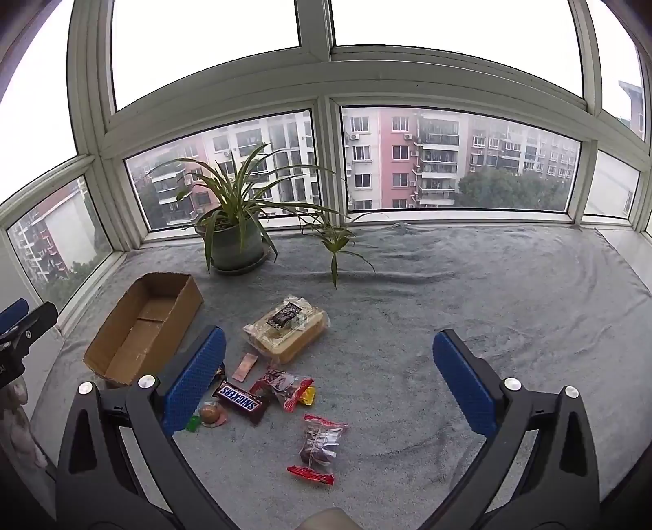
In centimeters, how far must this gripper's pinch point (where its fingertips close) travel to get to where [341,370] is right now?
23.2

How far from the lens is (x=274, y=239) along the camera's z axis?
2.075ft

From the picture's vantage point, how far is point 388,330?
0.375 m

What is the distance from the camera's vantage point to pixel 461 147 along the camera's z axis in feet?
1.775

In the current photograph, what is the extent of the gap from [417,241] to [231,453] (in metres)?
0.551

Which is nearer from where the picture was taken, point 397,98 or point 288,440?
point 288,440

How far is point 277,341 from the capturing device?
0.332 m

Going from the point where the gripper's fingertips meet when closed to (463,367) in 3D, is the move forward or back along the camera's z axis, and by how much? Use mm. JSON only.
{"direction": "back", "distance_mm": 54}

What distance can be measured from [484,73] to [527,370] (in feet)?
1.937

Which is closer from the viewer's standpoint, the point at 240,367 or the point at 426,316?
the point at 240,367

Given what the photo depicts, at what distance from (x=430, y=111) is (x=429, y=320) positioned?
0.479 metres

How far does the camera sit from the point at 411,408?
265mm

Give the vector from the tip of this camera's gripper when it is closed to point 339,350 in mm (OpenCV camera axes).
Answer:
(17, 101, 225)

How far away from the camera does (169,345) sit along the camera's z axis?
13.41 inches

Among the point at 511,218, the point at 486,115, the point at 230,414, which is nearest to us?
the point at 230,414

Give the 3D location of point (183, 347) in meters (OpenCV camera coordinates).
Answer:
(-0.251, 0.157, 0.367)

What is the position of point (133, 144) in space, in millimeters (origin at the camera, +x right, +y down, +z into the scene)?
(-537, -316, 490)

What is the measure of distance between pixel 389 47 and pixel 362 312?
0.563m

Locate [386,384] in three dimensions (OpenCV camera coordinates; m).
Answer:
(0.080, 0.170, 0.300)

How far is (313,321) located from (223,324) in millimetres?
172

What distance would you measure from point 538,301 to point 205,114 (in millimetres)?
822

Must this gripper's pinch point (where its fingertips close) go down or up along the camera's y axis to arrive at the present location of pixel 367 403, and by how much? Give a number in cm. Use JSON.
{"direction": "down", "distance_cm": 15.0}

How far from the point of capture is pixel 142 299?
443mm

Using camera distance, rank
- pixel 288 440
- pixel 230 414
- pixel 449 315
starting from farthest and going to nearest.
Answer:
pixel 449 315, pixel 230 414, pixel 288 440

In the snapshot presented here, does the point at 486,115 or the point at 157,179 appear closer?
the point at 486,115

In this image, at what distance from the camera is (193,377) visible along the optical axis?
75 millimetres

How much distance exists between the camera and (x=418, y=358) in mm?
325
